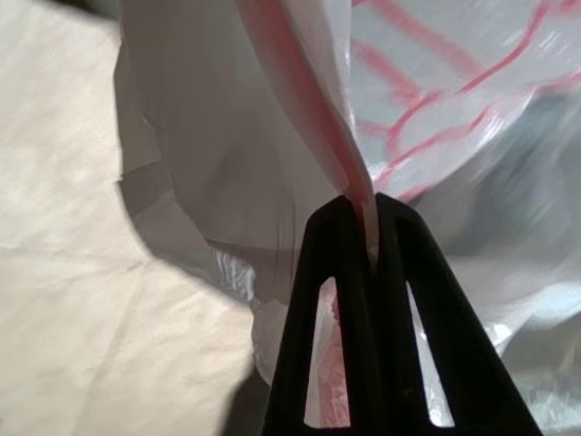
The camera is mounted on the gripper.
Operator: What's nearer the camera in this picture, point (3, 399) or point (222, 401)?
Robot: point (3, 399)
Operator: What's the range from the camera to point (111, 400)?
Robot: 26.2 in
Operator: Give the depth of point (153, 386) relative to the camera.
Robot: 26.9 in
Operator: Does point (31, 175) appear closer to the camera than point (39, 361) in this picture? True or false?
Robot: true
